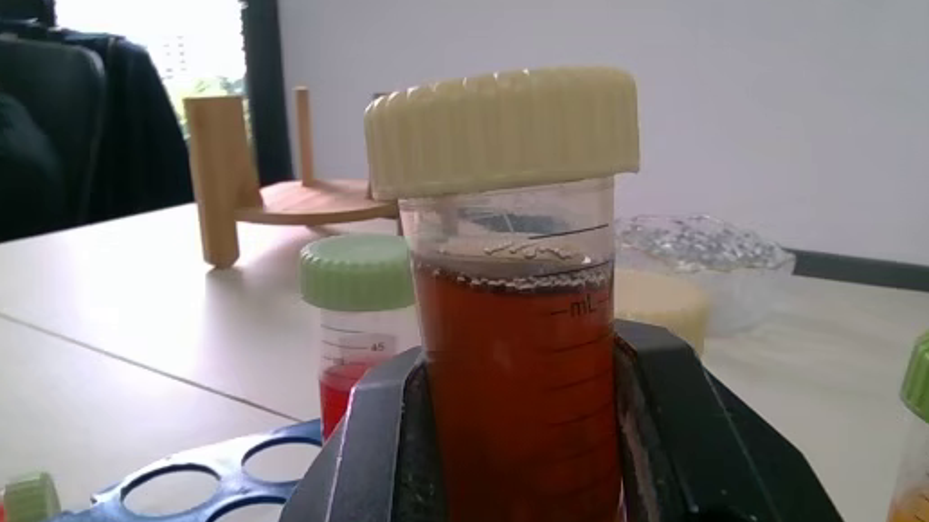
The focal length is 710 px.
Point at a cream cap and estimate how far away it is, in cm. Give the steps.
Pixel: (521, 128)
Endpoints: (368, 146), (636, 115)
Apparent span = √((636 − 368)² + (146 − 115)²) = 270 px
Physical span ≈ 2.9 cm
Distance from the camera = focal length × physical span ÷ apparent span = 710 × 2.9 ÷ 270 = 7.6 cm
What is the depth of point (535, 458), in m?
0.083
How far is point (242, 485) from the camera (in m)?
0.195
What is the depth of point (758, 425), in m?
0.070
